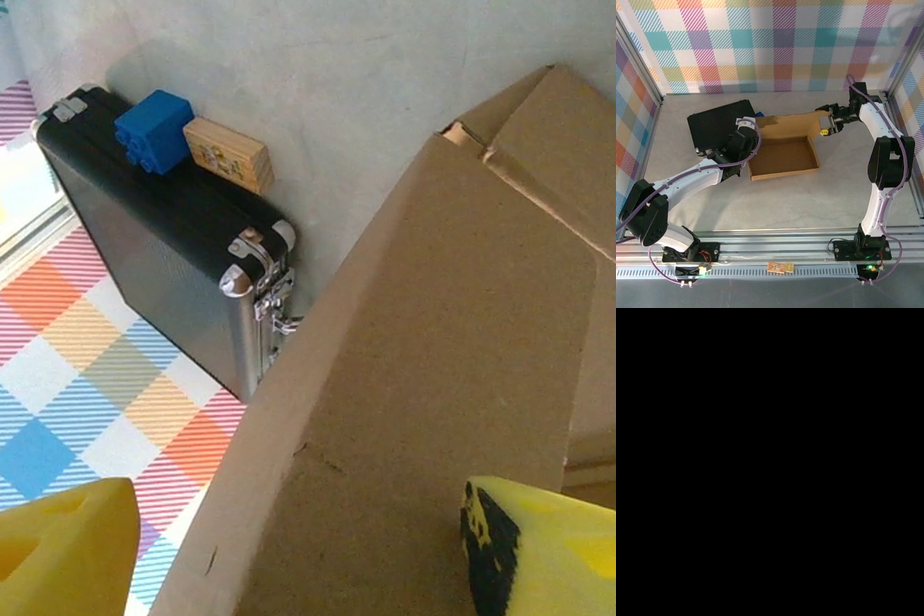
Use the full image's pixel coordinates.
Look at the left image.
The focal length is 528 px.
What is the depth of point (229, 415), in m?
0.864
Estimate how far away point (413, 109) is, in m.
0.214
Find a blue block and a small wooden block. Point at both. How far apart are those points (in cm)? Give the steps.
Blue block: at (152, 132), depth ≈ 31.9 cm
Small wooden block: at (227, 152), depth ≈ 31.3 cm
Offset in the image plane ≈ 4.9 cm
Depth offset = 31.9 - 31.3 = 0.6 cm
Straight-line distance = √(offset in the image plane² + depth offset²) = √(4.9² + 0.6²) = 4.9 cm
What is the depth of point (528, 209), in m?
0.143
